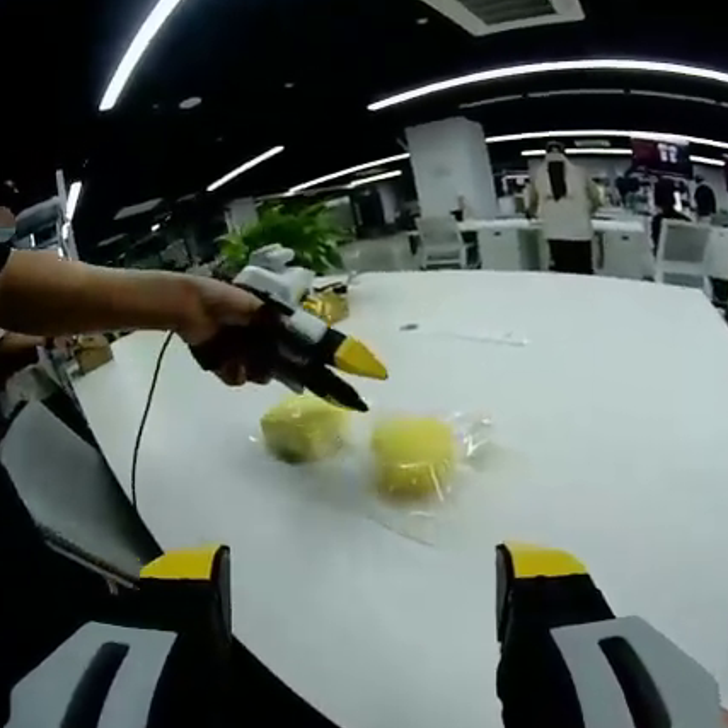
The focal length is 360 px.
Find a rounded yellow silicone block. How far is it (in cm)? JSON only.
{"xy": [413, 447], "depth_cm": 32.4}
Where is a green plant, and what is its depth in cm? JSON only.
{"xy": [307, 231], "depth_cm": 91.2}
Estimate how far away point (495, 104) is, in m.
3.69
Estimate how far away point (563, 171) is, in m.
1.93
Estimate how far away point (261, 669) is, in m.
0.19
